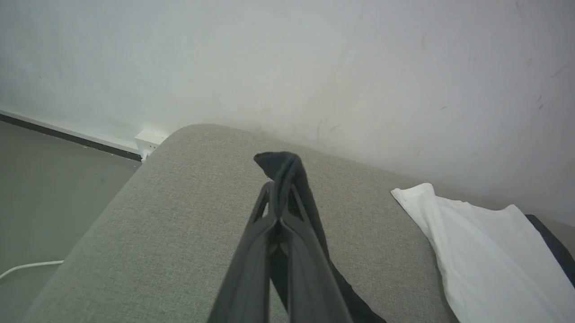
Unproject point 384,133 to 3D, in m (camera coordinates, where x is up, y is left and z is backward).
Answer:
(0.052, -0.240, -0.531)

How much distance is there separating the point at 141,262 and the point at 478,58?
2.034ft

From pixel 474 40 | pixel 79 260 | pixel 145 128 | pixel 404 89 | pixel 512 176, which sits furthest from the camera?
pixel 145 128

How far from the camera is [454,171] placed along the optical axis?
0.563 meters

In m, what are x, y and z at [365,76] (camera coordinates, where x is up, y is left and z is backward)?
(0.160, -0.165, -0.451)

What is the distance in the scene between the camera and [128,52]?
0.529 m

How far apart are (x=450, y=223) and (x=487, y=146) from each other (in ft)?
0.770

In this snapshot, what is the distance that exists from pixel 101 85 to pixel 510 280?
39.89 inches

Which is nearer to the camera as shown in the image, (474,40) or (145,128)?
(474,40)

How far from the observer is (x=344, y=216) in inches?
14.38

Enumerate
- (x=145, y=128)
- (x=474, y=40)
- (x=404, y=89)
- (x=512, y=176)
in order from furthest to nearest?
(x=145, y=128), (x=512, y=176), (x=404, y=89), (x=474, y=40)

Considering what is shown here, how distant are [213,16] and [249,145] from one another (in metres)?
0.264

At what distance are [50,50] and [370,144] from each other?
2.925ft

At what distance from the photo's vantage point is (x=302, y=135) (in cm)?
59.0

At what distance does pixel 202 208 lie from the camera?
332mm

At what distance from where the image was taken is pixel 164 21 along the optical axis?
461mm

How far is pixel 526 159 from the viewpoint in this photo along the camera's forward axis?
1.631 feet

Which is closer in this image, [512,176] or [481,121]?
[481,121]

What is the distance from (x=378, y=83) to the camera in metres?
0.455

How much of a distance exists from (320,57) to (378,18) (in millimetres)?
120

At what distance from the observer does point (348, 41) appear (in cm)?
41.4

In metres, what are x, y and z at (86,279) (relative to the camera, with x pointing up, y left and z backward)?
(-0.146, 0.232, -0.250)

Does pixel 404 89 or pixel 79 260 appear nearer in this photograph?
pixel 79 260
